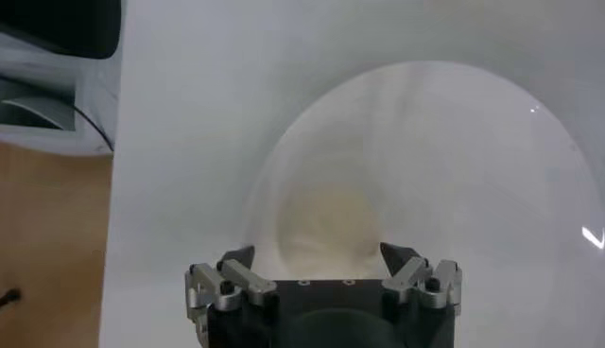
**How far is it from the spot at (344, 271) over to the spot at (302, 42), in inches? A rough figure will do. Format: JSON**
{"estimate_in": 8}

**Report the depth value at the spot at (423, 171). (Unit: inches) A rough figure will do. Format: JSON**
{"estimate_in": 10}

**How far are the bun at (328, 232) and the spot at (342, 15) from each other, in inches? A rough figure will do. Format: JSON**
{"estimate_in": 7}

**what depth is the spot at (302, 42) at
(Unit: inches) A rough figure will do. Format: JSON**
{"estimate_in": 10}

**Tell me whether the spot at (395, 87) is closer to the camera than the spot at (511, 36). Format: JSON**
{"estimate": true}

**How far off is the spot at (423, 171) from the spot at (395, 87), in inches? A rough figure will do. Format: JSON**
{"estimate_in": 3}

**Taking 5in as the threshold, is the bun at (328, 232) beyond it from the camera? Format: JSON**
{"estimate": true}

**Guess how far the spot at (326, 108) is from the lens. (Unit: inches) A rough figure will do. Format: JSON**
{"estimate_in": 9}

